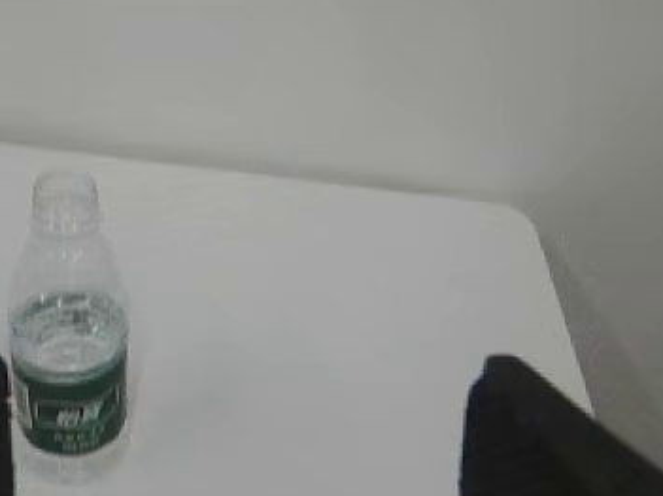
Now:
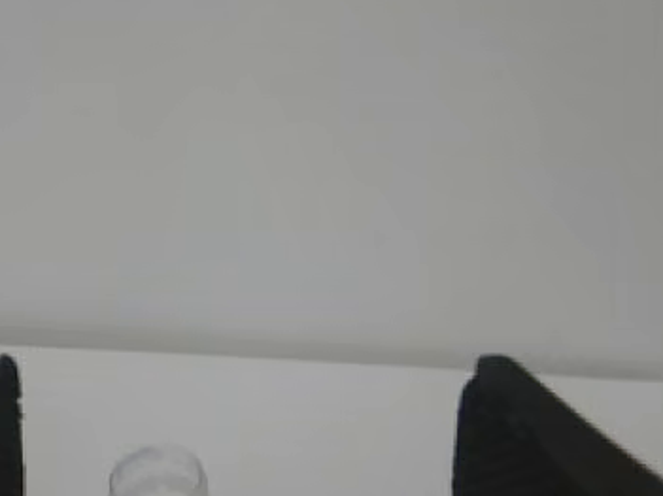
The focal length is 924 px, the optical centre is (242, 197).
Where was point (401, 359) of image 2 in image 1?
[249, 176]
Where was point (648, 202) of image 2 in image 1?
[441, 64]
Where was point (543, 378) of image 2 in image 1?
[354, 195]
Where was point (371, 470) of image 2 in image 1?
[216, 251]
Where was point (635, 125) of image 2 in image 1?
[435, 2]
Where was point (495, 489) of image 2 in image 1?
on the gripper
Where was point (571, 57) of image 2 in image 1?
out of view
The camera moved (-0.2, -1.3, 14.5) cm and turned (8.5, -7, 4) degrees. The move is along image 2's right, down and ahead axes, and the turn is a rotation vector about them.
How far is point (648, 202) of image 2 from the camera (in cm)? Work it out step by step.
Same point in image 1: (441, 64)
Lens distortion: small
Corrected for the turn = (441, 64) rotated by (-8.5, 7, -4) degrees = (555, 182)
Disparity in x = 555 - 648 = -93 px
Pixels from centre = 555 - 242 = 313 px
Depth = (focal length * move right - pixels from centre * move ahead) / disparity = (924 * (-0.2) - 313 * 14.5) / (-93) = (-184.8 - 4538.5) / (-93) = -4723.3 / (-93) = 50.8 cm
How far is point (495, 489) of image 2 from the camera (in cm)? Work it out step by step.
Same point in image 1: it moves with the camera, so can't triangulate
Depth ≈ 10.4 cm
